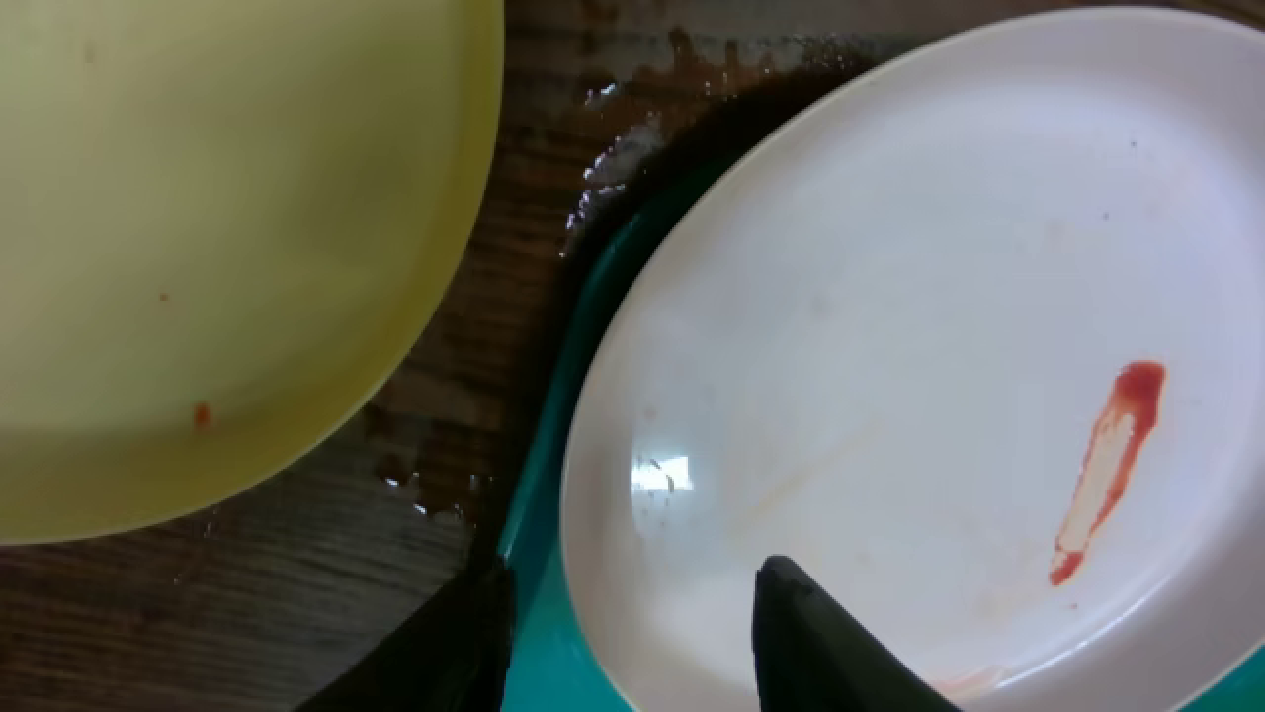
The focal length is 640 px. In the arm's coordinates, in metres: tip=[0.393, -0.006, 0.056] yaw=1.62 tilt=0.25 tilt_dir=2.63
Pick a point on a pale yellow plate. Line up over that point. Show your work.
Pale yellow plate: pixel (198, 236)
Where the gripper would land: (605, 473)
Gap right in the image ≈ -0.079 m
Gap up in the image ≈ 0.048 m
Image right, in the arm's axes = (cos(yaw), sin(yaw)) = (cos(1.62), sin(1.62)) = (-0.049, 0.999)
Image up, in the arm's axes = (-sin(yaw), cos(yaw)) = (-0.999, -0.049)
Move = gap right * image right + gap up * image up = -0.079 * (-0.049, 0.999) + 0.048 * (-0.999, -0.049) = (-0.044, -0.081) m
Goal = tip + move = (0.393, -0.006) + (-0.044, -0.081) = (0.349, -0.087) m
Distance to move = sqrt((-0.044)^2 + (-0.081)^2) = 0.092 m
Lined up already (within 0.02 m)? 0.092 >= 0.02, so no
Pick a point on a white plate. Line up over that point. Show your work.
White plate: pixel (929, 356)
Where the gripper would land: (605, 473)
Gap right in the image ≈ 0.072 m
Gap up in the image ≈ 0.022 m
Image right, in the arm's axes = (cos(yaw), sin(yaw)) = (cos(1.62), sin(1.62)) = (-0.049, 0.999)
Image up, in the arm's axes = (-sin(yaw), cos(yaw)) = (-0.999, -0.049)
Move = gap right * image right + gap up * image up = 0.072 * (-0.049, 0.999) + 0.022 * (-0.999, -0.049) = (-0.026, 0.071) m
Goal = tip + move = (0.393, -0.006) + (-0.026, 0.071) = (0.367, 0.065) m
Distance to move = sqrt((-0.026)^2 + 0.071^2) = 0.076 m
Lined up already (within 0.02 m)? 0.076 >= 0.02, so no
